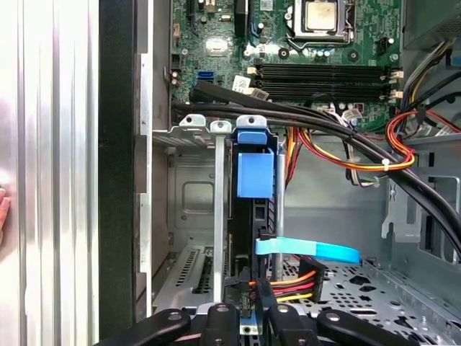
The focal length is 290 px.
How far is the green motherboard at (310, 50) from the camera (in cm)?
31.2
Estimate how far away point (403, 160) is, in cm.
22.9
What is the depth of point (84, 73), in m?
0.320
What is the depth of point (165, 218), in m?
0.306
